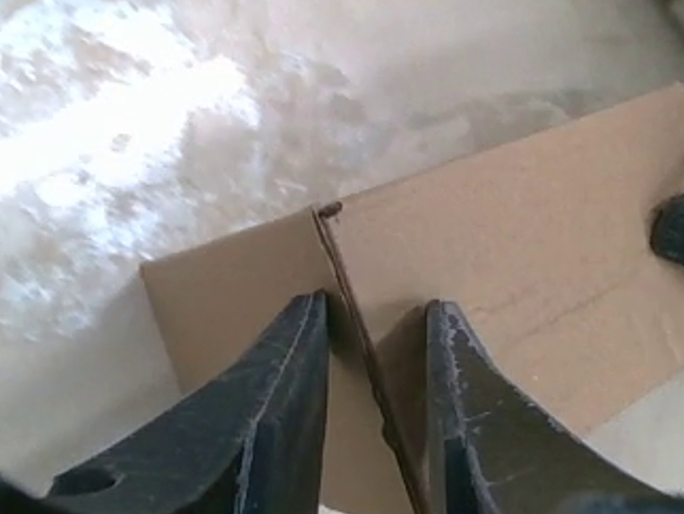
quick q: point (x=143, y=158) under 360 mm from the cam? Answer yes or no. Yes.
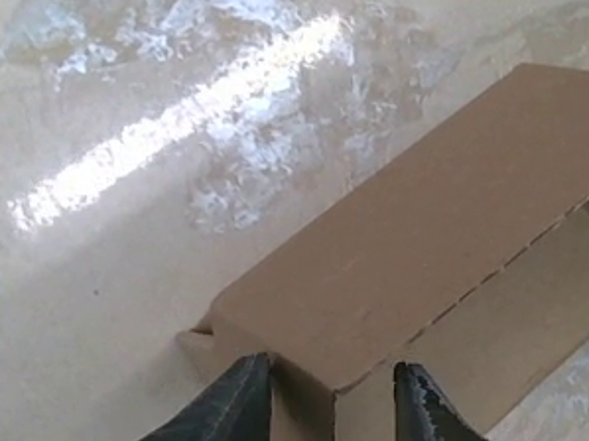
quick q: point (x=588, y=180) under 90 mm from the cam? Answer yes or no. No.
